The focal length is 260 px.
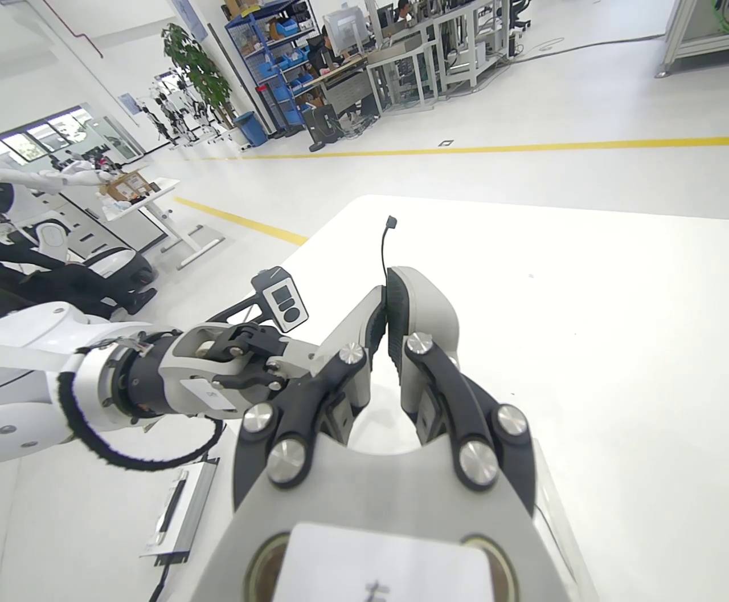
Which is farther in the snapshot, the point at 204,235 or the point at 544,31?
the point at 544,31

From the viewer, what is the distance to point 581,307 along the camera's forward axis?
0.329 metres

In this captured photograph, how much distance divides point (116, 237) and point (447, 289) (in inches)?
142.32

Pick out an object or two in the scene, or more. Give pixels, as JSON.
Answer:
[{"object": "thin black plastic zip tie", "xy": [382, 245]}]

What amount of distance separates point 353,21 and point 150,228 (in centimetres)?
372.8

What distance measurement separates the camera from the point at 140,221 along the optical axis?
2.773 metres

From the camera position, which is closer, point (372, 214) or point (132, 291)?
point (372, 214)

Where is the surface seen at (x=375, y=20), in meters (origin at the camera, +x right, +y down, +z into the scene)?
(-0.148, -3.585, 3.501)

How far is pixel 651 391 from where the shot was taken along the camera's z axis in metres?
0.251

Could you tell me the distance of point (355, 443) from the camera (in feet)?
0.991

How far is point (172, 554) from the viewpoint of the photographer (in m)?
0.835

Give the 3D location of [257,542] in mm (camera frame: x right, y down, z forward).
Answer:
(-24, 48, 47)

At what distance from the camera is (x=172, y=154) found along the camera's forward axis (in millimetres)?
5269

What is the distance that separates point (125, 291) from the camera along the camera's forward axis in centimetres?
212.3

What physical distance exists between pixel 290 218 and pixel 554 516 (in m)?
2.572

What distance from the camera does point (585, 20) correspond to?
365.9 centimetres

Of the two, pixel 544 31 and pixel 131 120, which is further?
pixel 131 120

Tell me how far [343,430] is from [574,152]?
7.787 ft
